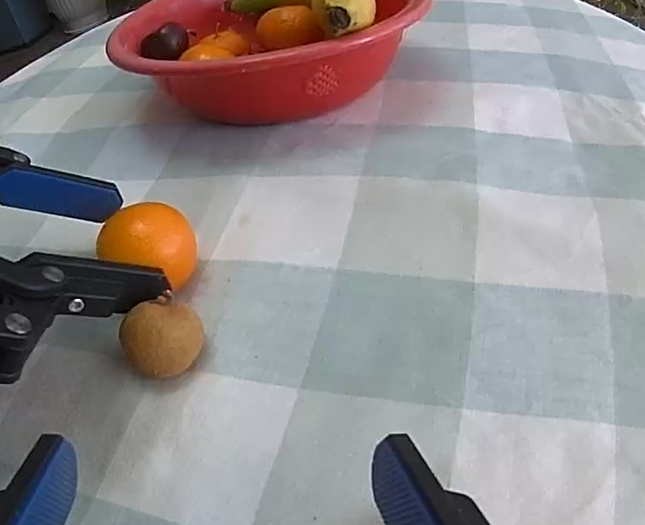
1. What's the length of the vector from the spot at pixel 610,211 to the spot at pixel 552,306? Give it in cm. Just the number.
6.7
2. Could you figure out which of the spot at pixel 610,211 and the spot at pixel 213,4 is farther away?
spot at pixel 213,4
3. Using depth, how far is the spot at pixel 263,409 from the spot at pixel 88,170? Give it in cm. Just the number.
19.2
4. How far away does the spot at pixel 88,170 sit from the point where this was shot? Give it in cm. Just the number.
27.9
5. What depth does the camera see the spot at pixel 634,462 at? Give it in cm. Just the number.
13.4
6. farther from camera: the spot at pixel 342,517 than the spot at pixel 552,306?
no
